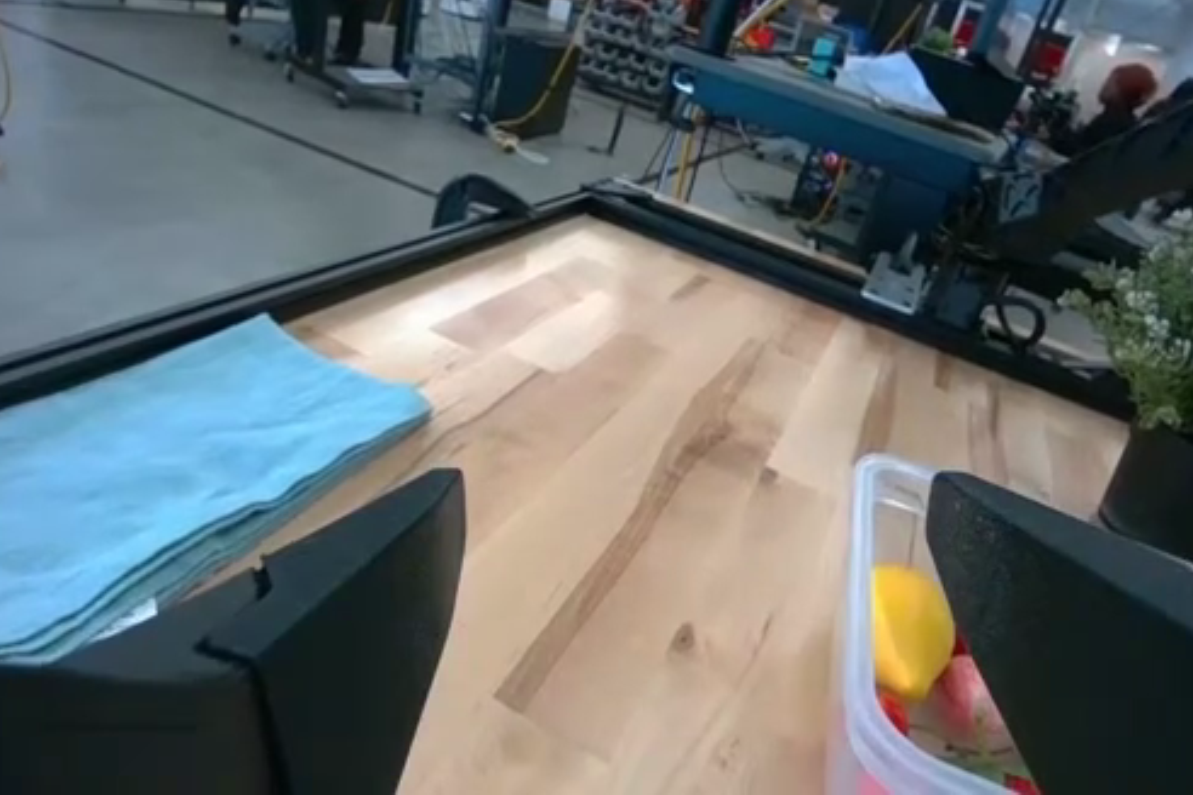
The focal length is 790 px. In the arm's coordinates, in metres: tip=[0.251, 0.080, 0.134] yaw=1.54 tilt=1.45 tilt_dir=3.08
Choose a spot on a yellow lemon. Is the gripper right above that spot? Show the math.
Yellow lemon: pixel (910, 633)
Where the gripper would land: below the image
Gap right in the image: about 0.132 m
Gap up in the image: about 0.129 m
Image right, in the arm's axes = (cos(yaw), sin(yaw)) = (cos(1.54), sin(1.54)) = (0.031, 1.000)
Image up, in the arm's axes = (-sin(yaw), cos(yaw)) = (-1.000, 0.031)
Move = gap right * image right + gap up * image up = 0.132 * (0.031, 1.000) + 0.129 * (-1.000, 0.031) = (-0.125, 0.136) m
Goal = tip + move = (0.251, 0.080) + (-0.125, 0.136) = (0.126, 0.216) m
Length of the move = sqrt((-0.125)^2 + 0.136^2) = 0.185 m
Lined up (within 0.02 m)? 0.185 >= 0.02, so no
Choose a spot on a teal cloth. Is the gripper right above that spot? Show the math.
Teal cloth: pixel (59, 512)
Where the gripper would land: below the image
Gap right in the image: about -0.185 m
Gap up in the image: about 0.137 m
Image right, in the arm's axes = (cos(yaw), sin(yaw)) = (cos(1.54), sin(1.54)) = (0.031, 1.000)
Image up, in the arm's axes = (-sin(yaw), cos(yaw)) = (-1.000, 0.031)
Move = gap right * image right + gap up * image up = -0.185 * (0.031, 1.000) + 0.137 * (-1.000, 0.031) = (-0.143, -0.181) m
Goal = tip + move = (0.251, 0.080) + (-0.143, -0.181) = (0.108, -0.101) m
Length of the move = sqrt((-0.143)^2 + (-0.181)^2) = 0.231 m
Lined up (within 0.02 m)? 0.231 >= 0.02, so no
